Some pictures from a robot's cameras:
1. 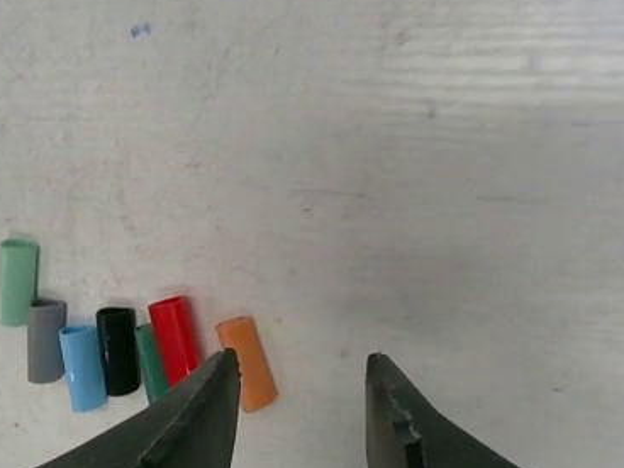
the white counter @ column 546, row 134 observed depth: 19 cm
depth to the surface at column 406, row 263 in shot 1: 20 cm
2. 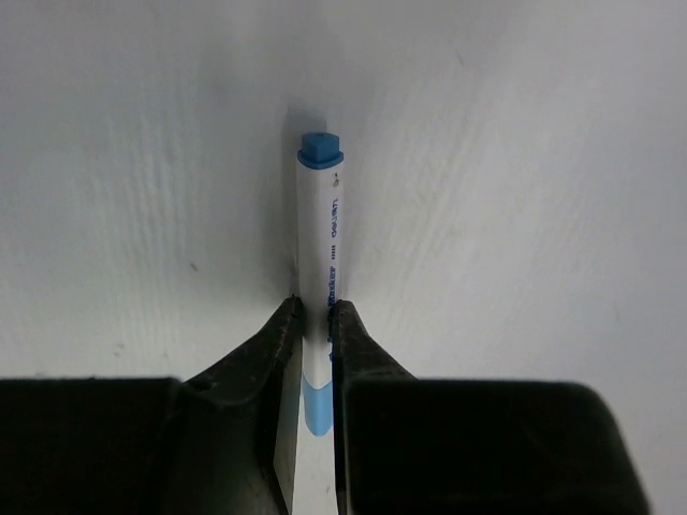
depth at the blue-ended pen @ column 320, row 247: 13 cm
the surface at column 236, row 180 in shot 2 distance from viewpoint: 12 cm
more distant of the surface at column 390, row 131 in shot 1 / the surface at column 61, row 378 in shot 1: the surface at column 61, row 378 in shot 1
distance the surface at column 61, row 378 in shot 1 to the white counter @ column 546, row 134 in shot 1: 19 cm
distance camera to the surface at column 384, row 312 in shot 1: 21 cm
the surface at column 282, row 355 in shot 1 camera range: 22 cm
